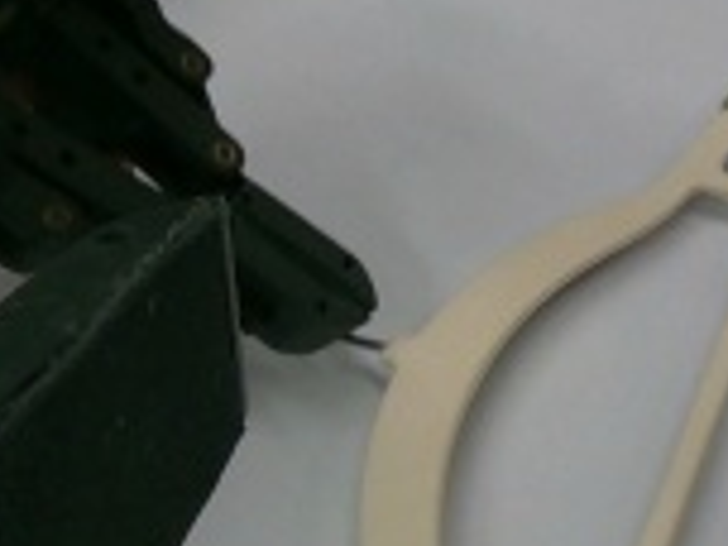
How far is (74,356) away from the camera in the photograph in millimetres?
74

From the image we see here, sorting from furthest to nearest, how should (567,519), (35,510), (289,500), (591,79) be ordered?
(591,79) > (289,500) > (567,519) > (35,510)

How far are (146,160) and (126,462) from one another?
0.173 meters

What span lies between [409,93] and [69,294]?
0.825 ft

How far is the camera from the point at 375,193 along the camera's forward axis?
297mm

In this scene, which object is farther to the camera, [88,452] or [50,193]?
[50,193]

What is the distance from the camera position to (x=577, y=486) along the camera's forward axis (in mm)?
217

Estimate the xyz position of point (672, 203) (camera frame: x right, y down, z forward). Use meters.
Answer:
(0.079, -0.017, 0.257)

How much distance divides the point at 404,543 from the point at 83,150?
102 millimetres

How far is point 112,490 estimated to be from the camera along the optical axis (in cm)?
7.9

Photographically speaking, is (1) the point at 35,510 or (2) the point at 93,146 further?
(2) the point at 93,146

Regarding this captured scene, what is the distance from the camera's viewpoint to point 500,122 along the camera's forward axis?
30.2 cm

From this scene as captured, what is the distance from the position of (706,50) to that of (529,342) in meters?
0.118

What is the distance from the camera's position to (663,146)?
277 mm

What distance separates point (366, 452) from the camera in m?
0.239

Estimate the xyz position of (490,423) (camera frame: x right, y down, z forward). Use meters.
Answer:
(0.029, 0.033, 0.233)

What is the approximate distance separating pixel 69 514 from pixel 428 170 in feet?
0.755

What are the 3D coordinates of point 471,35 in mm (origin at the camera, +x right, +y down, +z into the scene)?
(35, -77, 336)

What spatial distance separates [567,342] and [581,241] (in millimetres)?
30

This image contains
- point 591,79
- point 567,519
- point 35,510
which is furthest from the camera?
point 591,79

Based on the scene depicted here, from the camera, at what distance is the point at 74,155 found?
223 millimetres

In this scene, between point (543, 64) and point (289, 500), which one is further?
point (543, 64)

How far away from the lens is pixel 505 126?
300mm
